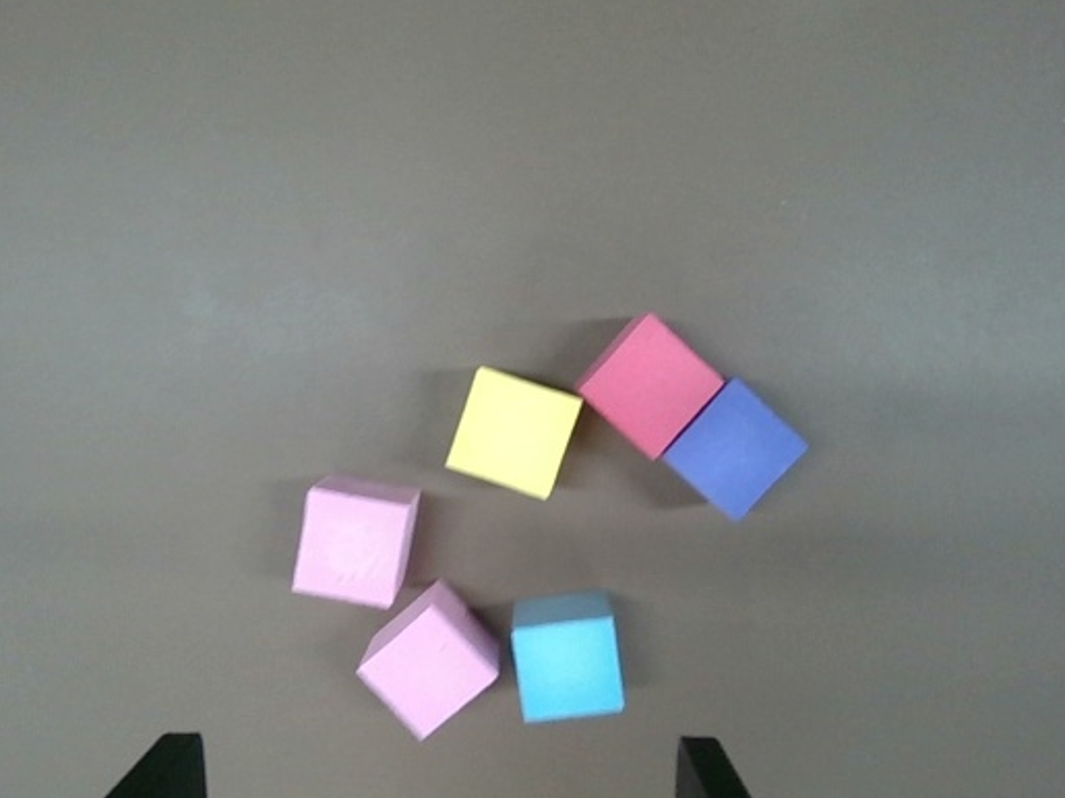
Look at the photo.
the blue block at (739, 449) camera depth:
0.462 meters
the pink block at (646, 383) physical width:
0.063 meters
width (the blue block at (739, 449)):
0.062 meters
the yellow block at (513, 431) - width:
0.063 meters
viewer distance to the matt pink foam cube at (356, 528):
0.475 meters
